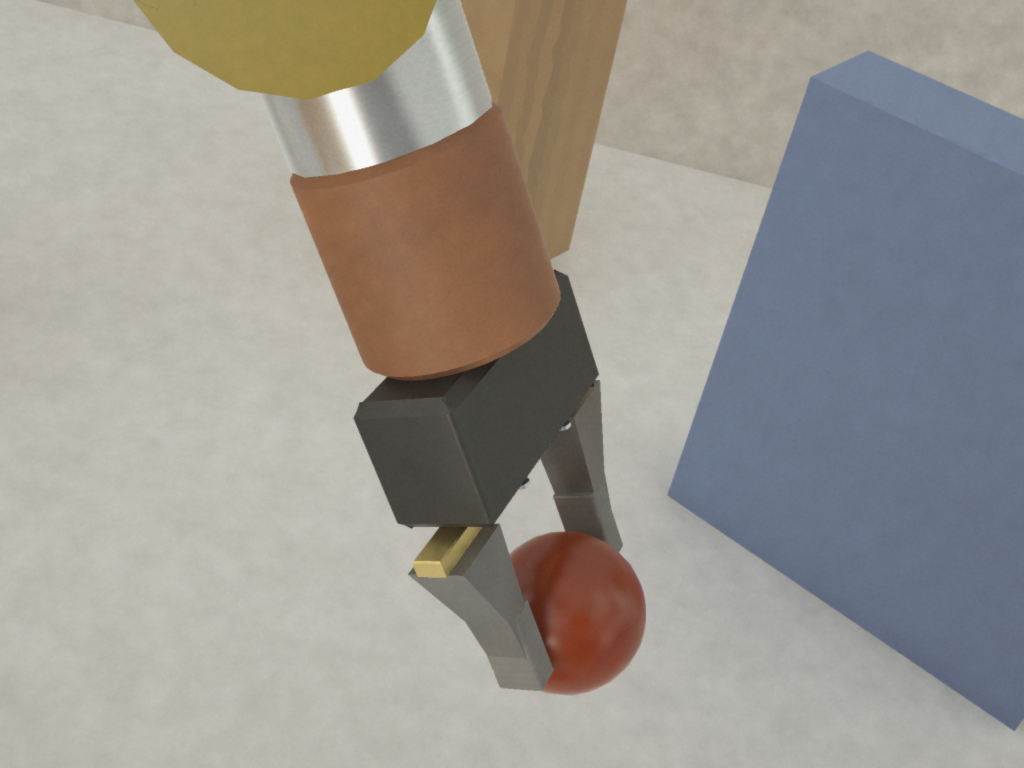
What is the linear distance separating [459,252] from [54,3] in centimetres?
382.1

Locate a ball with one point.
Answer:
(581,607)

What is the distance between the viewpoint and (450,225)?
1.098 feet

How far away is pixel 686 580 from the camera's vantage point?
2.27 m

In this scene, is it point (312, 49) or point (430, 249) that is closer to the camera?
point (312, 49)

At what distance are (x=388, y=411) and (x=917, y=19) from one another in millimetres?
3214

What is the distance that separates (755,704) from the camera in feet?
6.80

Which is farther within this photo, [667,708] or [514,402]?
[667,708]

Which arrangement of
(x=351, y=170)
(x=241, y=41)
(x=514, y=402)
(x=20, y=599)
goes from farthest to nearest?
(x=20, y=599)
(x=514, y=402)
(x=351, y=170)
(x=241, y=41)

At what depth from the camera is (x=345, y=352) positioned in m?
2.63

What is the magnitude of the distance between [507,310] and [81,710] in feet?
5.62

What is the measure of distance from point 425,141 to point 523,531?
200.5 centimetres

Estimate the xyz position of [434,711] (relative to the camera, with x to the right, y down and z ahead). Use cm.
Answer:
(-12.4, 52.5, 195.2)

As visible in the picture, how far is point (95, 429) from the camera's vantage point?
232.1 centimetres

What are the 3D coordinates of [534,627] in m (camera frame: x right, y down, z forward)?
(0.007, 0.078, 0.392)

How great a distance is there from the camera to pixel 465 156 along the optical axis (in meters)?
0.33

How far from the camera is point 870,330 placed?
1994 mm

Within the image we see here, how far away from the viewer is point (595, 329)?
2.86m
